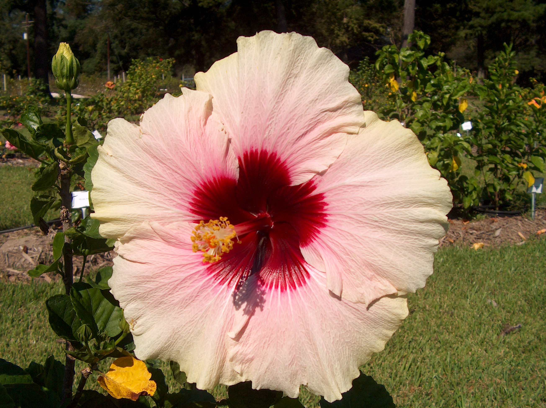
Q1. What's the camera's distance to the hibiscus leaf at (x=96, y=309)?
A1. The hibiscus leaf at (x=96, y=309) has a depth from the camera of 37.8 cm.

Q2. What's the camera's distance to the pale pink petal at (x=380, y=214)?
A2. The pale pink petal at (x=380, y=214) has a depth from the camera of 31.4 cm.

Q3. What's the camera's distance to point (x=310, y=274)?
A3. Point (x=310, y=274) has a depth from the camera of 33.7 cm.

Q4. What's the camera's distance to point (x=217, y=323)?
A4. Point (x=217, y=323) has a depth from the camera of 32.3 cm.

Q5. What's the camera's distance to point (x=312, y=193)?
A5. Point (x=312, y=193) has a depth from the camera of 33.8 cm.

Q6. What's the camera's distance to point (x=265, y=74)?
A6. Point (x=265, y=74) has a depth from the camera of 32.1 cm.

